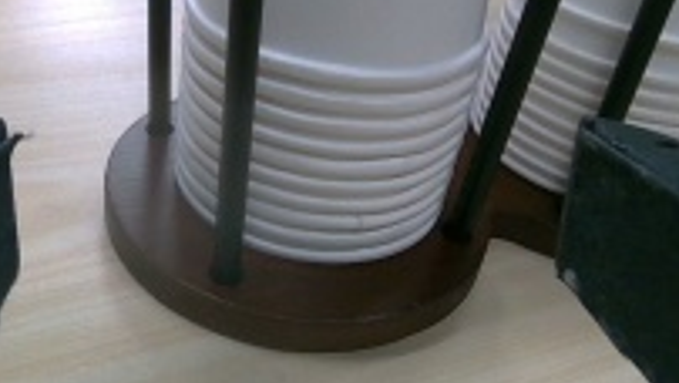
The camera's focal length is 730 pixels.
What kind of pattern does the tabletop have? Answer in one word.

Woodgrain

I want to know how far the nested cup rims at pixel (334, 149) is from the spot at pixel (475, 203).

4.8 cm

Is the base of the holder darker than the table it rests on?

Yes, it's darker.

Between the spot at pixel (542, 193) and the spot at pixel (284, 11), which is nearer the lens?

the spot at pixel (284, 11)

depth check: the nested cup rims at pixel (334, 149) vs the spot at pixel (653, 75), which is farther

the spot at pixel (653, 75)

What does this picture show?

Stacks of white cups stand in a holder with a dark brown base and dark upright rods on a light wooden surface, with dark gripper parts at the edges.

